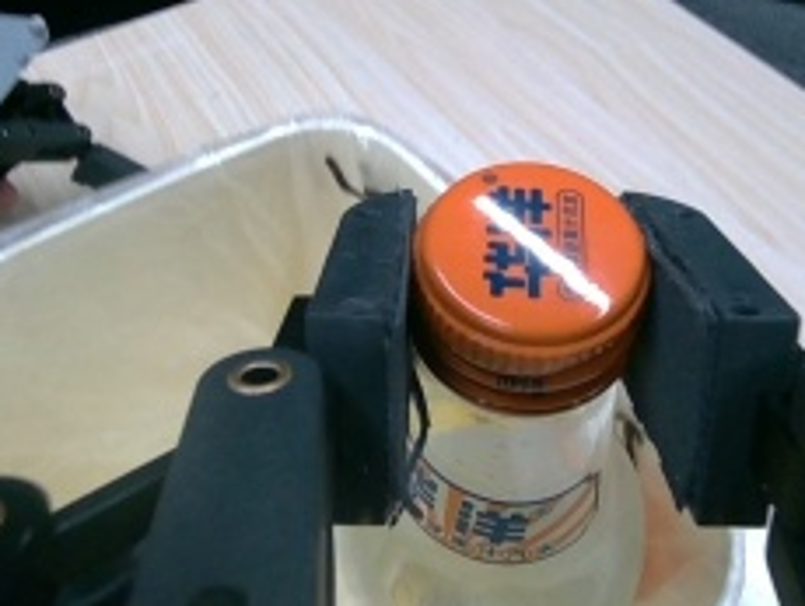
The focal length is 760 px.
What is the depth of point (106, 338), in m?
0.21
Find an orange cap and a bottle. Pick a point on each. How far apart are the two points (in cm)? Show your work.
Orange cap: pixel (530, 246), depth ≈ 8.7 cm
Bottle: pixel (495, 516), depth ≈ 9.7 cm
Gap in the image plane ≈ 3.5 cm
Depth gap = 9.7 − 8.7 = 1.0 cm
Straight-line distance = √(gap in the image plane² + depth gap²) = √(3.5² + 1.0²) = 3.6 cm
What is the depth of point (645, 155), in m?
0.42
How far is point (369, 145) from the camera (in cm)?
21.4
